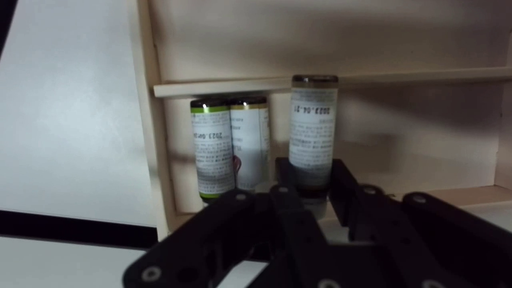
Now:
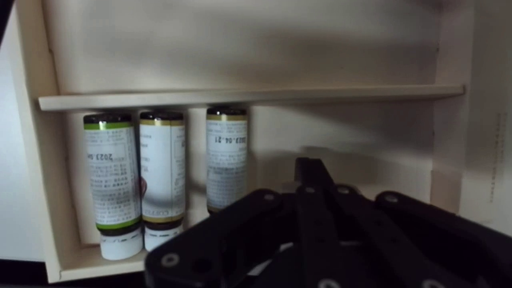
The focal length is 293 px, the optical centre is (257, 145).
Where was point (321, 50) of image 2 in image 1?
[392, 36]
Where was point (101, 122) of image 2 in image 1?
[205, 106]
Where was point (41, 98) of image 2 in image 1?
[155, 87]
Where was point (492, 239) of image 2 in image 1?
on the gripper
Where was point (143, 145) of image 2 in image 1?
[235, 128]
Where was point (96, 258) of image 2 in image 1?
hidden
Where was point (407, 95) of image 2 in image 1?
[481, 77]
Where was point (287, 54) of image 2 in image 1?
[359, 40]
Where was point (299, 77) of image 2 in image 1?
[370, 62]
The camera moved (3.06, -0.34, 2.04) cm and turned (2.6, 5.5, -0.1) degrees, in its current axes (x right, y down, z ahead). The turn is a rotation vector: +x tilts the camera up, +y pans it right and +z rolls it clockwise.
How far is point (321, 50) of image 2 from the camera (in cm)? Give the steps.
In image 1: (392, 36)
Lens distortion: small
Corrected for the turn = (392, 36) rotated by (-2.6, -5.5, 0.1) degrees = (358, 55)
Parallax in x = 358 - 321 = 37 px
Pixels from centre = 358 - 257 = 101 px
Depth = (focal length * move right - pixels from centre * move ahead) / parallax = (293 * 3.06 - 101 * 2.04) / 37 = (896.58 - 206.04) / 37 = 690.54 / 37 = 18.7 cm
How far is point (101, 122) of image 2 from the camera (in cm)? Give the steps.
In image 1: (205, 106)
Lens distortion: small
Corrected for the turn = (205, 106) rotated by (-2.6, -5.5, 0.1) degrees = (176, 119)
Parallax in x = 176 - 101 = 75 px
Pixels from centre = 176 - 257 = -81 px
Depth = (focal length * move right - pixels from centre * move ahead) / parallax = (293 * 3.06 - (-81) * 2.04) / 75 = (896.58 - (-165.24)) / 75 = 1061.82 / 75 = 14.2 cm
